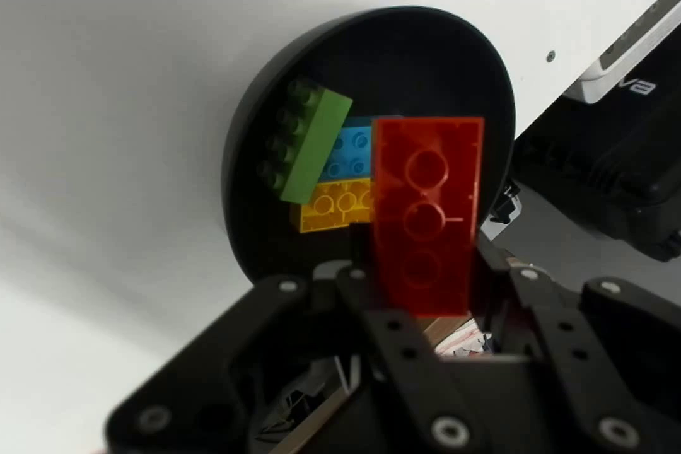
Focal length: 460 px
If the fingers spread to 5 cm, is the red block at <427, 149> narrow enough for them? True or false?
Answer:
True.
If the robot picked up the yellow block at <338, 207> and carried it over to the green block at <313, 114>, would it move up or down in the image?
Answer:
up
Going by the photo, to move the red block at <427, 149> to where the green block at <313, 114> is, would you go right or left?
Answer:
left
